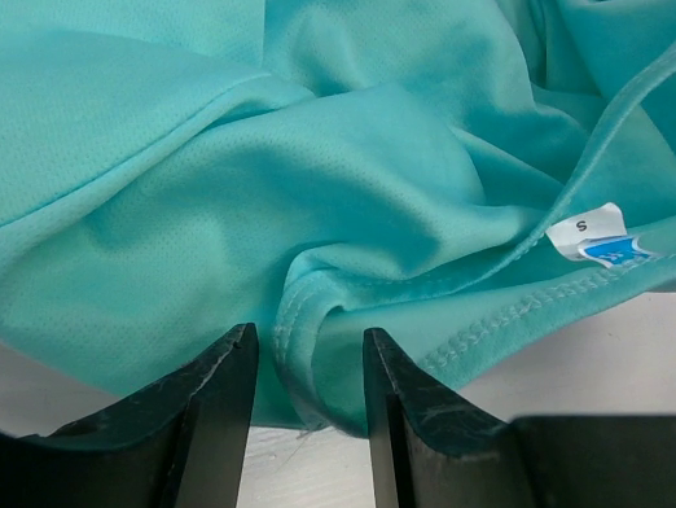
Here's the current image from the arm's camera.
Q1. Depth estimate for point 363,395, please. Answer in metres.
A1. 0.151

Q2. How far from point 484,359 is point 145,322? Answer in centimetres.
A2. 9.6

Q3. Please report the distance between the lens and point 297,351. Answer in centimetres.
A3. 14.6

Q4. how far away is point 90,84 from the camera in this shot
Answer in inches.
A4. 4.8

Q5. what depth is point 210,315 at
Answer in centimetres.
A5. 14.7

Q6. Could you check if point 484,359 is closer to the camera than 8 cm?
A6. no

